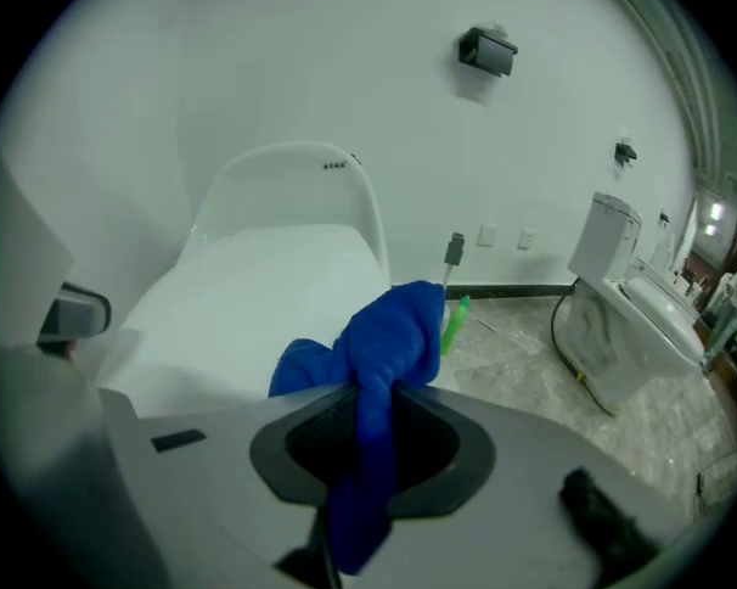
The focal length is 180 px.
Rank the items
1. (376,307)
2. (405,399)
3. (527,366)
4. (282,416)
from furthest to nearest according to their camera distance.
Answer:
1. (527,366)
2. (376,307)
3. (405,399)
4. (282,416)

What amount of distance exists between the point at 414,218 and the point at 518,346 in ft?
2.414

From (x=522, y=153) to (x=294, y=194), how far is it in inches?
34.05

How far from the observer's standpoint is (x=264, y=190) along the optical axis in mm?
332

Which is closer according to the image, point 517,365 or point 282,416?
point 282,416

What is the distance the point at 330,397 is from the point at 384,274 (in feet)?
0.684

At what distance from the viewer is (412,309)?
115mm

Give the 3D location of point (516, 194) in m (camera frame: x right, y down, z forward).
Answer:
(0.630, -0.429, 0.592)

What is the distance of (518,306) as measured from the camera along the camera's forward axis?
874 mm

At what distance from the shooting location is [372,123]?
46.6 centimetres

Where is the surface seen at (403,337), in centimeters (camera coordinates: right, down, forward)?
(2.1, 2.6, 10.9)

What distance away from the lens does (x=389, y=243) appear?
2.402 feet

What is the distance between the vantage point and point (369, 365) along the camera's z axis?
10.1cm

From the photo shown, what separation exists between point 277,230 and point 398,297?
299mm

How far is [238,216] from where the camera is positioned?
0.333 meters

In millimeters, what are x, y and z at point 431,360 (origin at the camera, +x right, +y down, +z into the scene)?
(40, 43, 111)

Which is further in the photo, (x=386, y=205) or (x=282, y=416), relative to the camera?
(x=386, y=205)

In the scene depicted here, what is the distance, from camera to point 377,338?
0.109 meters

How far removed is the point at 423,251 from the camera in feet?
2.484

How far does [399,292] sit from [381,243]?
201 millimetres

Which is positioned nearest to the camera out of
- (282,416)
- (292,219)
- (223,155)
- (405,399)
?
(282,416)

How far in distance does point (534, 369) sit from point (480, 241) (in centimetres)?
61.0

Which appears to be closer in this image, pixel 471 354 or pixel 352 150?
pixel 352 150
